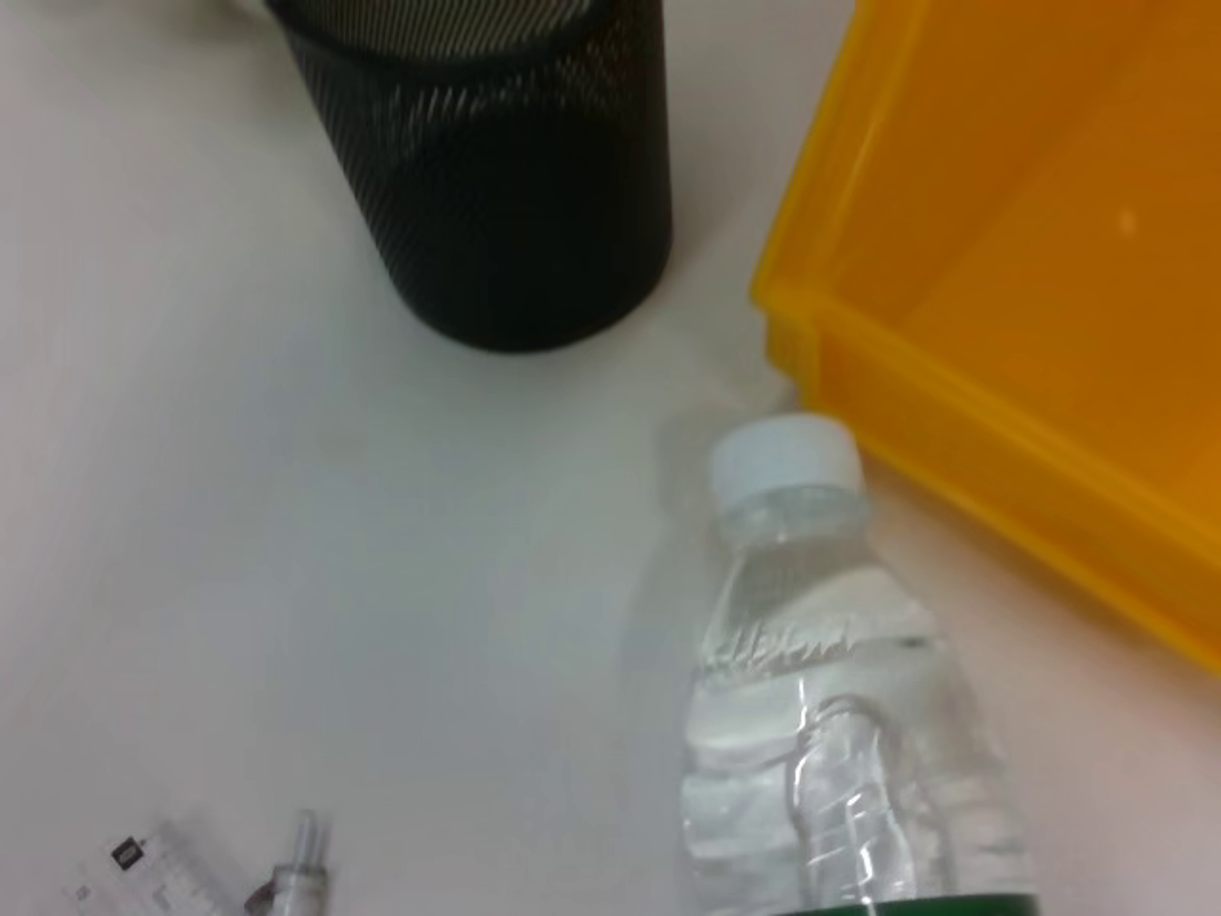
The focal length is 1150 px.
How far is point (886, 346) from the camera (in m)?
0.228
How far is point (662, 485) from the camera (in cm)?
28.1
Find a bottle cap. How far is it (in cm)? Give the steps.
Position in the image: (790, 449)
Opposite edges: (711, 470), (854, 449)
Apparent size = sqrt((854 - 711)**2 + (470 - 449)**2) = 145 px
Actual size ~ 3.0 cm
Depth = focal length * actual size / apparent size = 1150 * 3.0 / 145 = 23.8 cm
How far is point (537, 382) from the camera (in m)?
0.296
